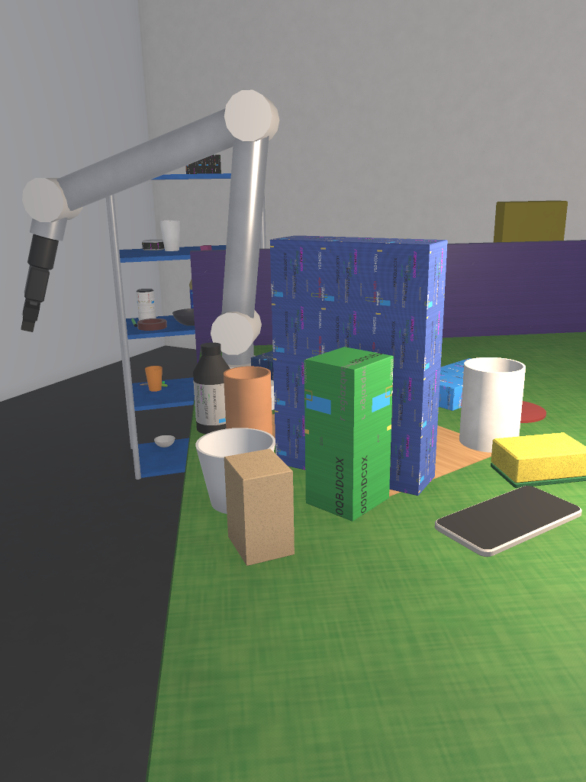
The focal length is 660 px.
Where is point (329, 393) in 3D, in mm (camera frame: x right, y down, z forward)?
(39, 3, 703)

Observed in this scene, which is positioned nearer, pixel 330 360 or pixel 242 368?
pixel 330 360

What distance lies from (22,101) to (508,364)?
10.529ft

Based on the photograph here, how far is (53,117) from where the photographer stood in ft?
11.348

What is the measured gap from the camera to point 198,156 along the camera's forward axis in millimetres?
1139

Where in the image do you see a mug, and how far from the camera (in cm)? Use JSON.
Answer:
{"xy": [248, 398], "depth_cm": 89.2}

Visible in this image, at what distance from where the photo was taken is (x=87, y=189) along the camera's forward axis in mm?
1186

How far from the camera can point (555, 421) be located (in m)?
1.014

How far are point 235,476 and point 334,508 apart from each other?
0.499 feet

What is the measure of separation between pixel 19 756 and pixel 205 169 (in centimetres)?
189.6

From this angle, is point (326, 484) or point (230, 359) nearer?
point (326, 484)

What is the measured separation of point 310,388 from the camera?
0.719m

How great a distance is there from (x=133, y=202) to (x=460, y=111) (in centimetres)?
201.3

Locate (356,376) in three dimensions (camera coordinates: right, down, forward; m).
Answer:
(0.066, -0.015, 0.678)

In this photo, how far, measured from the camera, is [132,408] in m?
2.397

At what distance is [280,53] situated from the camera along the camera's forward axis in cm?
355.3

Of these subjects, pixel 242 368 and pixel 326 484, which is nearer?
pixel 326 484

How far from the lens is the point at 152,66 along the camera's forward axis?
3.956 meters
